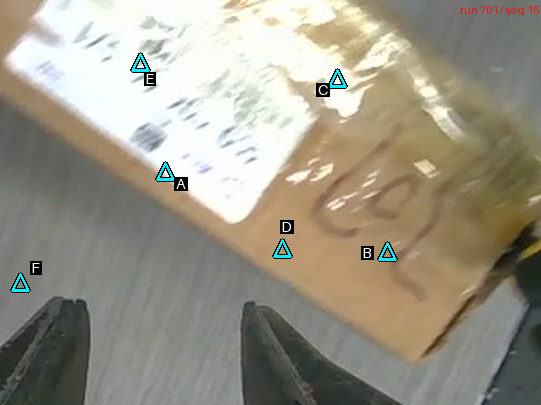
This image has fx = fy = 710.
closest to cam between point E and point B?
point E
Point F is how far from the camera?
25.3 centimetres
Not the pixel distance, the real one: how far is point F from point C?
13.8 centimetres
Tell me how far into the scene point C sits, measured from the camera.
19.7 centimetres
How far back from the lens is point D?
20.2 centimetres
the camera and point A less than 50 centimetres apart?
yes
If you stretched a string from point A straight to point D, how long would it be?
4.0 centimetres
